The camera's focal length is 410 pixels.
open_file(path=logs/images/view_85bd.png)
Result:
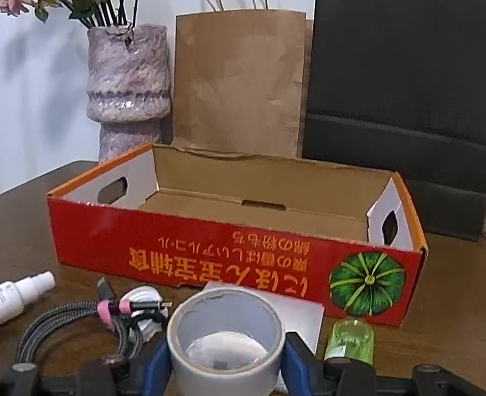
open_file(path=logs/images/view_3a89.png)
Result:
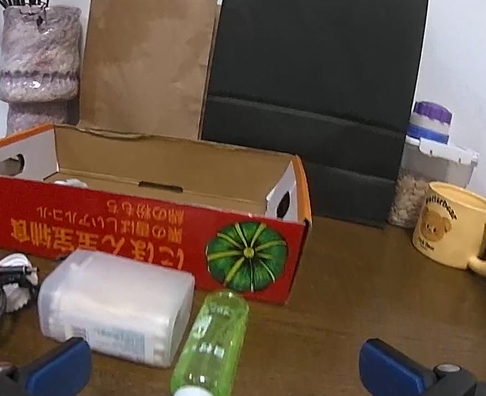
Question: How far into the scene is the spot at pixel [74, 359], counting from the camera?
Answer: 10.9 cm

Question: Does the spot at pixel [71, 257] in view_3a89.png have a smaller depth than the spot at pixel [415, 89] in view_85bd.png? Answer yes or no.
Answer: Yes

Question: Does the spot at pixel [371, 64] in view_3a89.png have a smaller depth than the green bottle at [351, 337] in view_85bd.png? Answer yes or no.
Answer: No

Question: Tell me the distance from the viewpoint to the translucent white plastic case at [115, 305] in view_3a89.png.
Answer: 21.8 cm

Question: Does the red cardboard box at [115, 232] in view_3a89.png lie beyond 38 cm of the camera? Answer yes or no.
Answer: No

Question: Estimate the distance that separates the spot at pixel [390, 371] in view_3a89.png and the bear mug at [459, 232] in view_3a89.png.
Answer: 37.8 cm

